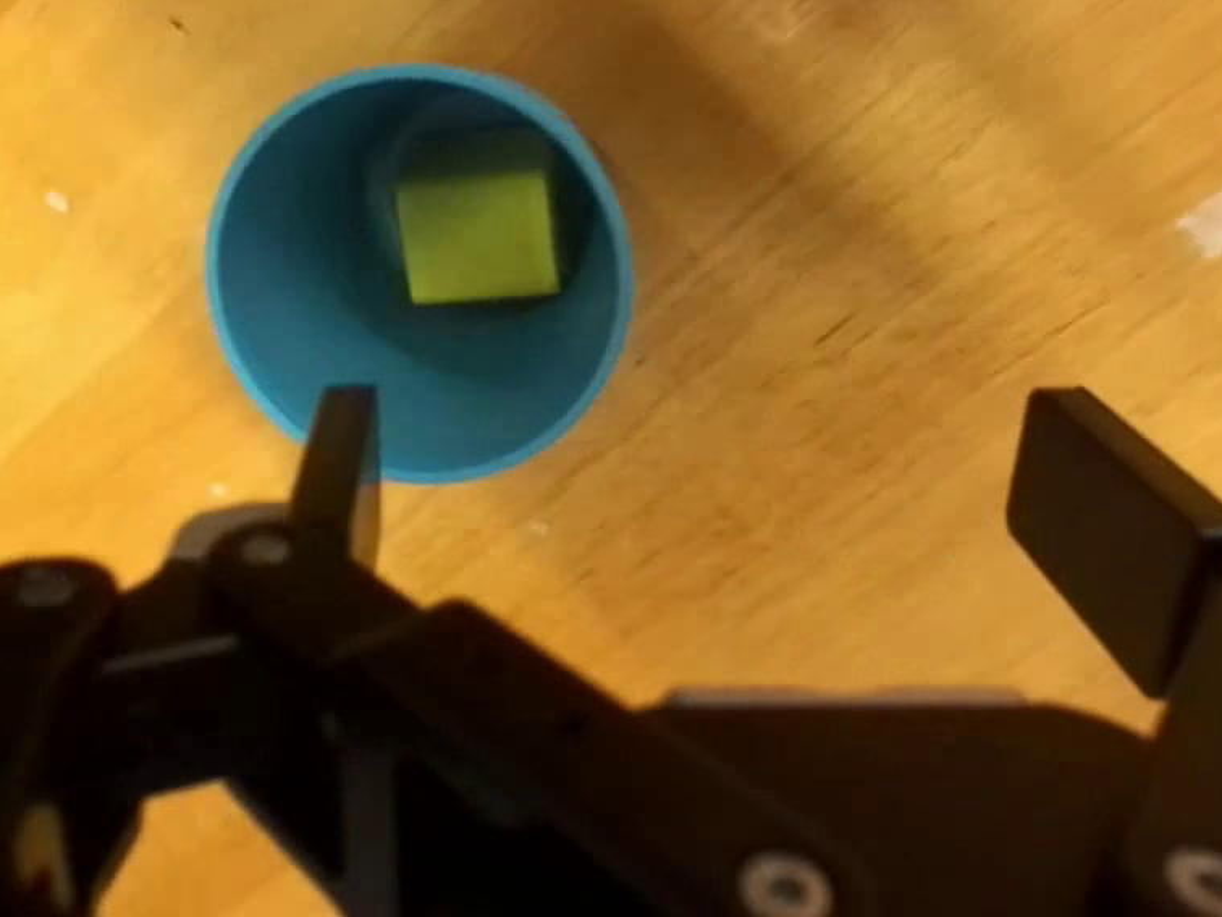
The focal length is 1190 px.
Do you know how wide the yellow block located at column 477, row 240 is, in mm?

roughly 35mm

